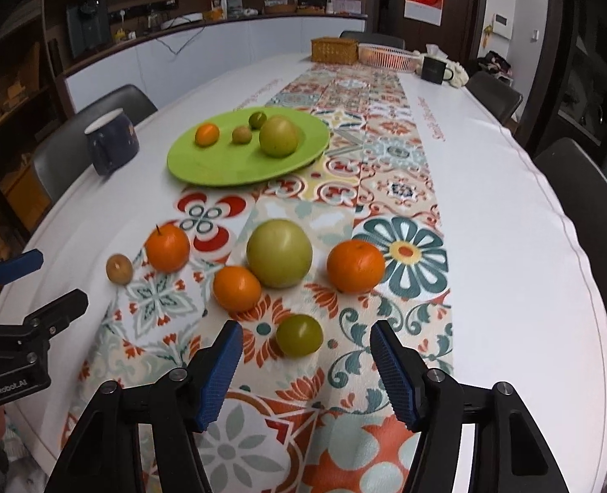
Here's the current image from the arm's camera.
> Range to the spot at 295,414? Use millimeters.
Looks like 134 mm.
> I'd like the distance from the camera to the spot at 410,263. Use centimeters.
It's roughly 20.4 cm from the lens.
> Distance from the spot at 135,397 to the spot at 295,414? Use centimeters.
About 10.4 cm.
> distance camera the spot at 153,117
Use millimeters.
Depth: 469 mm.
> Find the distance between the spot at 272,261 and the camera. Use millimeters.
Around 168 mm.
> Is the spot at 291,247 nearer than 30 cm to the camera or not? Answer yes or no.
yes
